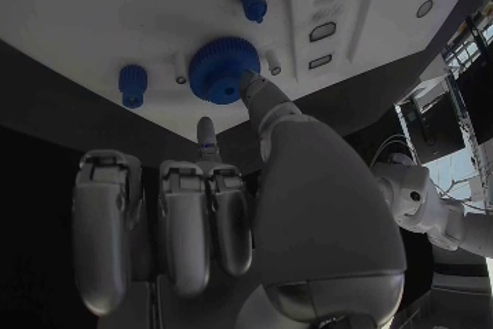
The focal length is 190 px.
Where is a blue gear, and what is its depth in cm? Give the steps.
Position in the image: (215, 69)
Endpoints: (200, 97), (245, 40)
Apparent size = √((245 − 200)² + (97 − 40)²) = 73 px
Physical size ≈ 5.0 cm
Distance from the camera = focal length × physical size / apparent size = 190 × 5.0 / 73 = 13.0 cm
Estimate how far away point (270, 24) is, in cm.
12.3
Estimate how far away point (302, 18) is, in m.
0.115
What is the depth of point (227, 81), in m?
0.134
